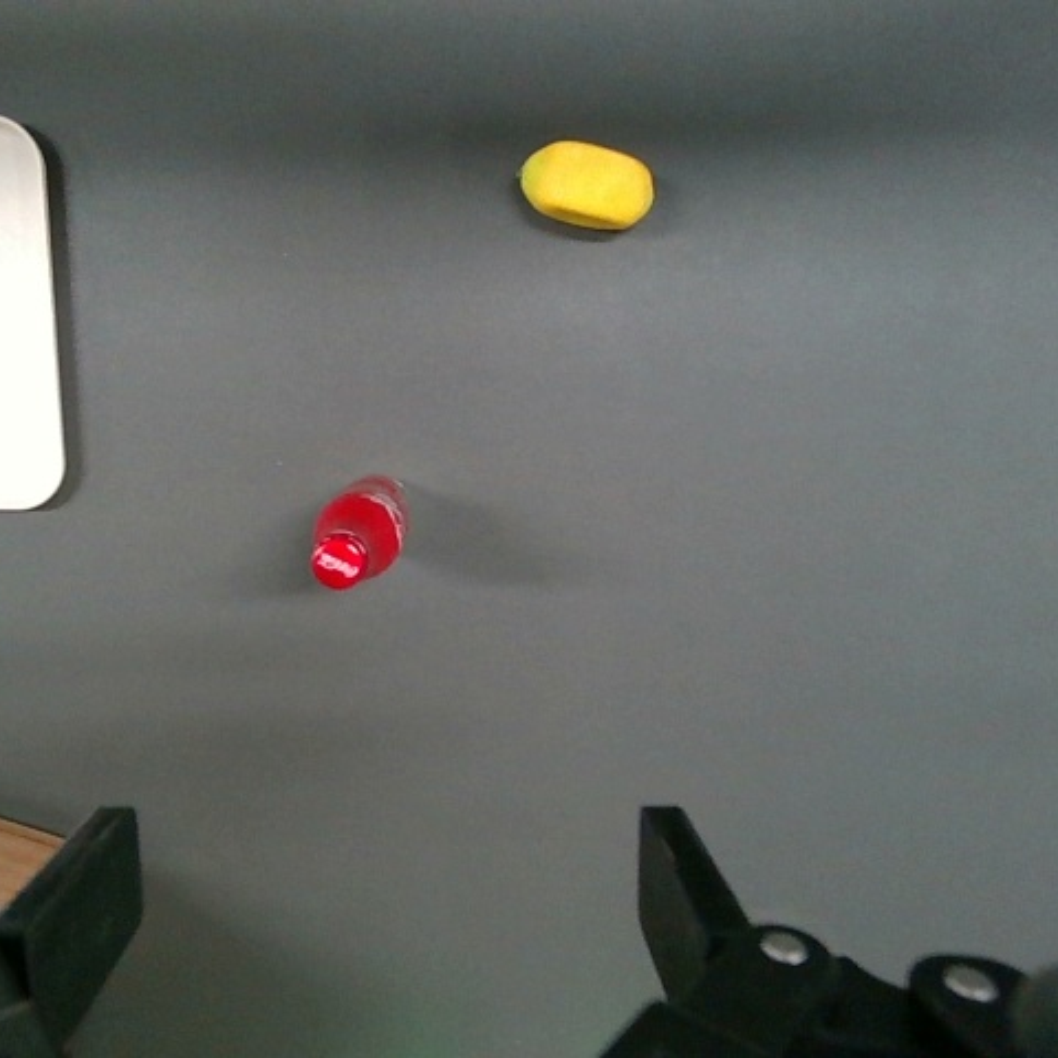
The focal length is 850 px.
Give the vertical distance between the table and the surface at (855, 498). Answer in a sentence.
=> Its height is 0.0 inches.
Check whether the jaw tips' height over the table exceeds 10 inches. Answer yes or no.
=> Yes
